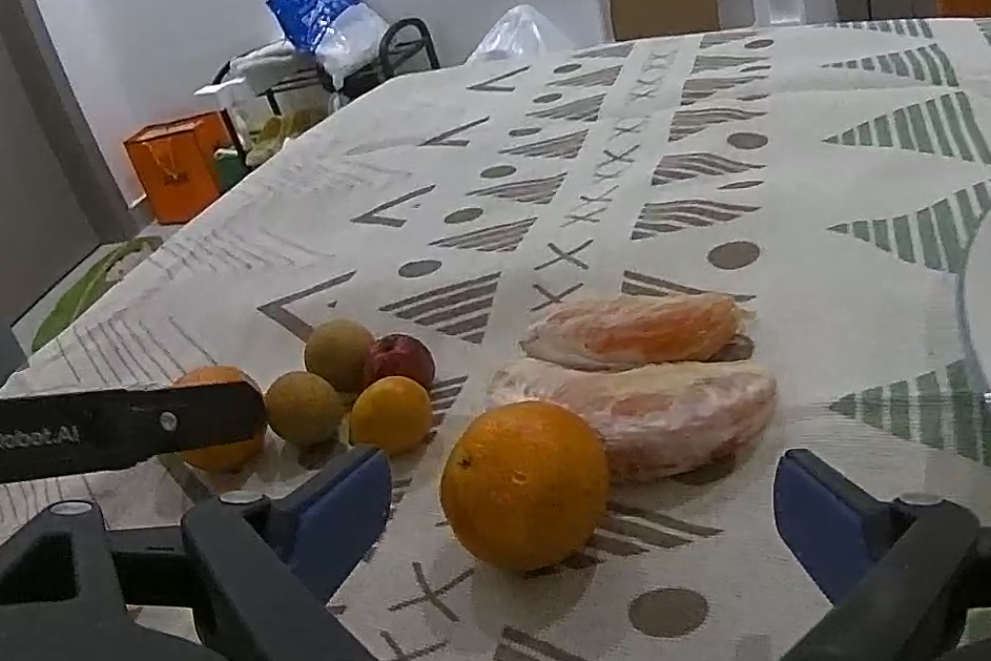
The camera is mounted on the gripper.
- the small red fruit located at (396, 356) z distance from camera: 25 centimetres
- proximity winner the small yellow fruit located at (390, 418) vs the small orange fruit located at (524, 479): the small orange fruit
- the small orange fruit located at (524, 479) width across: 4 centimetres
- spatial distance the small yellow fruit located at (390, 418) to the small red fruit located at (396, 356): 3 centimetres
